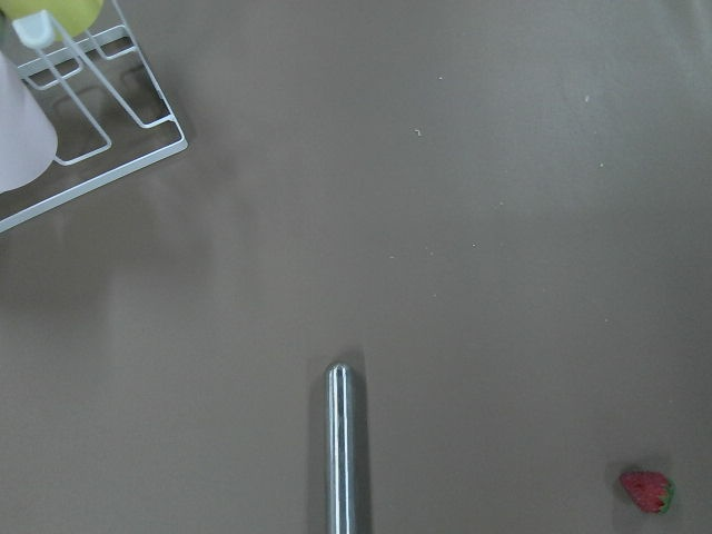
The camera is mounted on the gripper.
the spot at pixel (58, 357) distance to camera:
406 mm
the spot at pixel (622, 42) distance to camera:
530 mm
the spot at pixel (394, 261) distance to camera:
450 mm
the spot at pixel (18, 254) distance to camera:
424 mm
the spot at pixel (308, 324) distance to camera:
430 mm
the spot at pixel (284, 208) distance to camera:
454 mm
